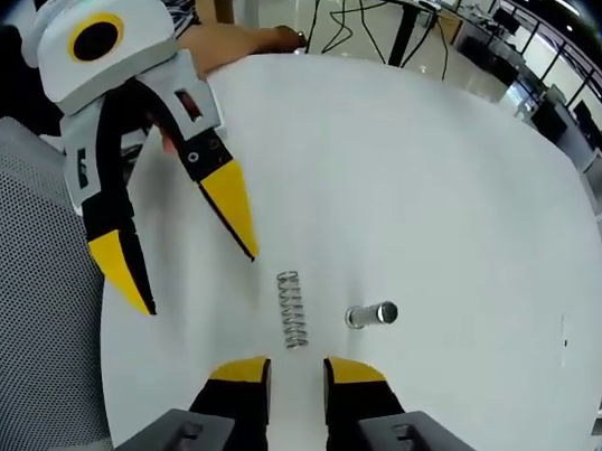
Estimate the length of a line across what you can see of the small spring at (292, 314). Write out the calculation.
Actual span ≈ 5.3 cm
Endpoints: (286, 272), (297, 346)
Span in pixels = √((297 - 286)² + (346 - 272)²) = 75 px
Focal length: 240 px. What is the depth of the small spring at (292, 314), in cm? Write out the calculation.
Depth = focal length · actual span / span in pixels = 240 · 5.3 / 75 = 17.0 cm
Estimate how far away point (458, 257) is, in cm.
17.6
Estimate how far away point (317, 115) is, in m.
0.224
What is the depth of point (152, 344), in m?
0.153
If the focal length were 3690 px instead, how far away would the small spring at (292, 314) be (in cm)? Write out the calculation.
Depth = focal length · actual span / span in pixels = 3690 · 5.3 / 75 = 260.8 cm
